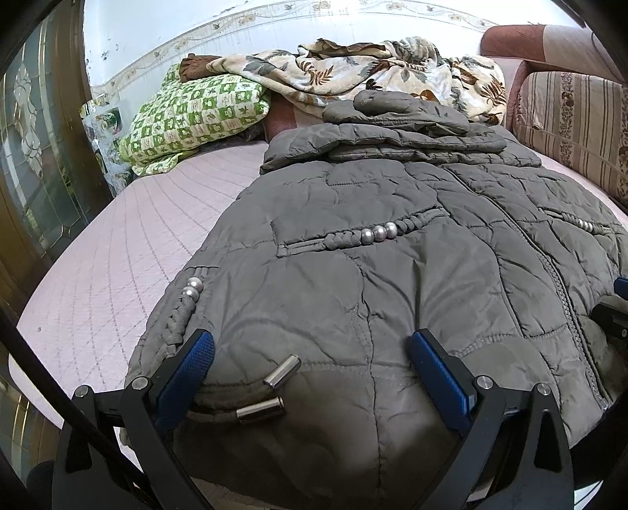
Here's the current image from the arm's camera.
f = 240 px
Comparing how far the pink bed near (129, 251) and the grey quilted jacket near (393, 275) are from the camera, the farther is the pink bed.
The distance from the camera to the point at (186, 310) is 0.12 meters.
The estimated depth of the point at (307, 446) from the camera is 0.07 meters.
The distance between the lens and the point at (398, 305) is 0.12 meters.
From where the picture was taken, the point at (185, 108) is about 0.51 meters away.
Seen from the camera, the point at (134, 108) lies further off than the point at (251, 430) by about 0.65 meters.
